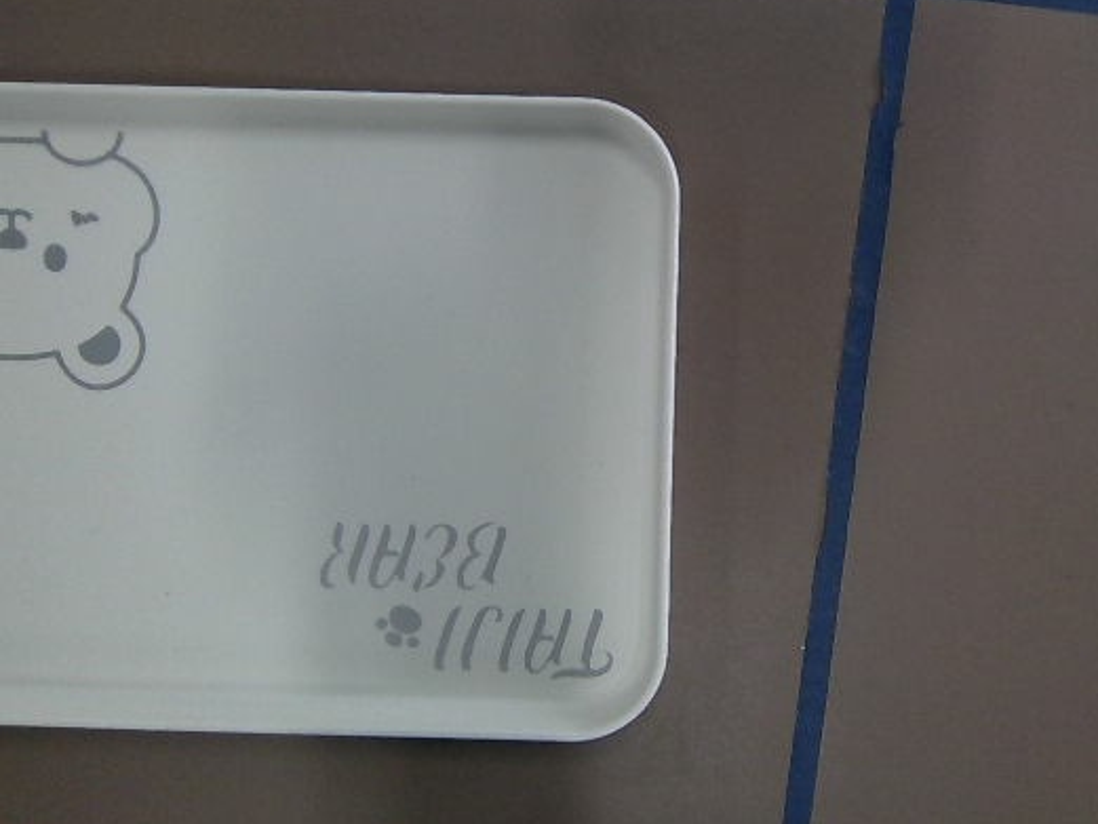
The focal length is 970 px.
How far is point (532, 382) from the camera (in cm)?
34.8
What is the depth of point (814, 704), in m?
0.35
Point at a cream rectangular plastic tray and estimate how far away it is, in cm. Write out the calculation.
Location: (340, 344)
Edges: (323, 732), (340, 94)
Apparent size = √((340 − 323)² + (732 − 94)²) = 638 px
Actual size ≈ 22.6 cm
Depth = focal length × actual size ÷ apparent size = 970 × 22.6 ÷ 638 = 34.4 cm
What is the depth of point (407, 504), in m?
0.35
